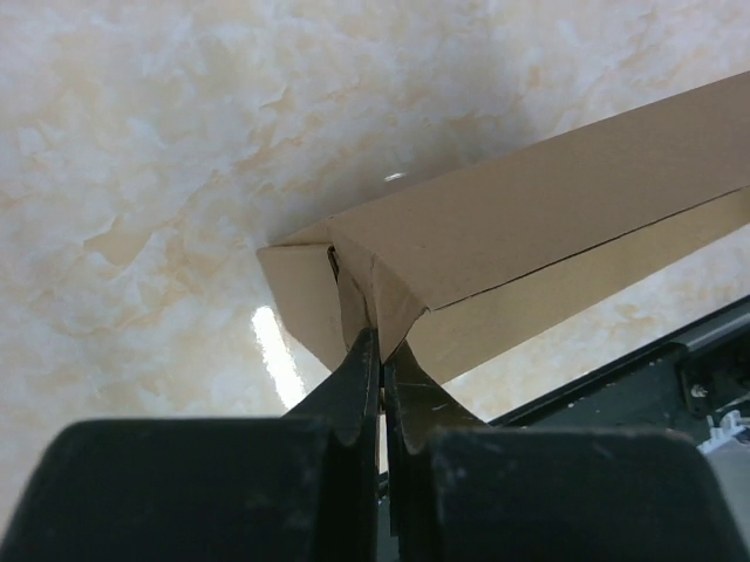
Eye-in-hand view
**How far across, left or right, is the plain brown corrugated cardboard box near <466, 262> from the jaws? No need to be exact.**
About 2 centimeters to the right.

